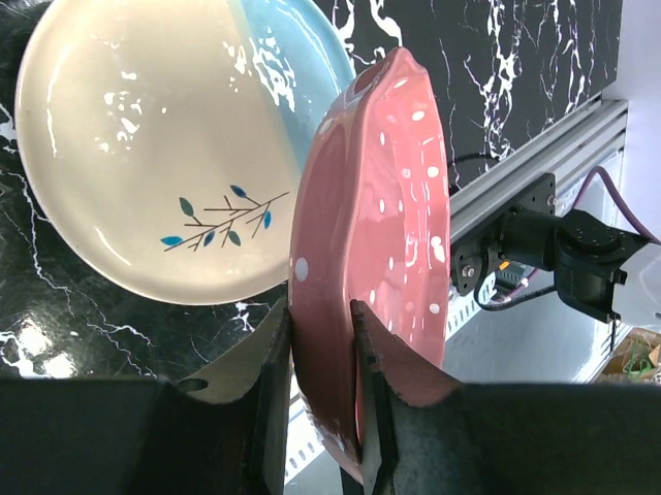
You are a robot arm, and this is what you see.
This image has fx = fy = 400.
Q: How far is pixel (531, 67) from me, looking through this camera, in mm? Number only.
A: 436
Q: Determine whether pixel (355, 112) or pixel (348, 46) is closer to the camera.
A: pixel (355, 112)
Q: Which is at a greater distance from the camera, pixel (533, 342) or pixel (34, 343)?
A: pixel (533, 342)
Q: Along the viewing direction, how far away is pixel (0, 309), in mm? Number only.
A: 221
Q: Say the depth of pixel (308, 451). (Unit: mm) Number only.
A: 401
